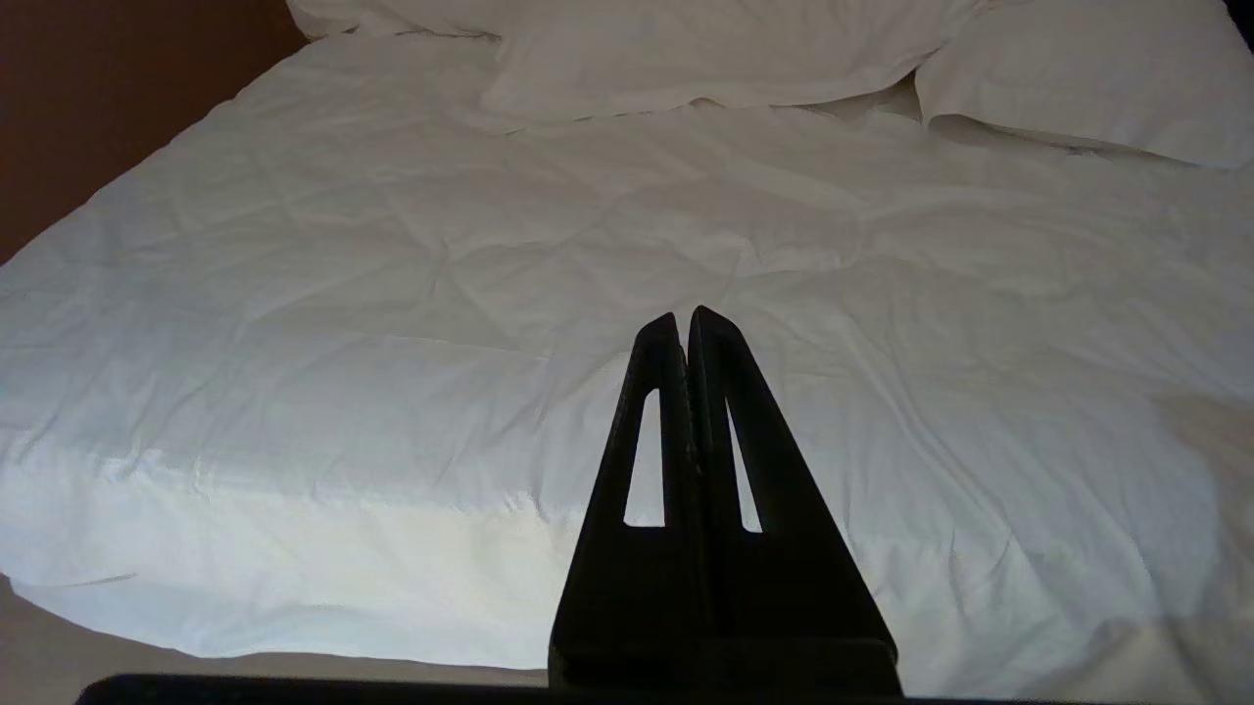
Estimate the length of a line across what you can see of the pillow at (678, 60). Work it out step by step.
Physical size ≈ 58.6 cm
Edges: (500, 60), (922, 60)
Size in the image = 922 − 500 = 422 px
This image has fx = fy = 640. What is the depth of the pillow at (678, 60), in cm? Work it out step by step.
Depth = focal length × physical size / size in the image = 640 × 58.6 / 422 = 88.9 cm
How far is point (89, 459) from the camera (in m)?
0.53
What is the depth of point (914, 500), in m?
0.46
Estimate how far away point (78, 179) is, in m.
1.49
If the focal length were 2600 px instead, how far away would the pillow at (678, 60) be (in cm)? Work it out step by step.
Depth = focal length × physical size / size in the image = 2600 × 58.6 / 422 = 361.0 cm
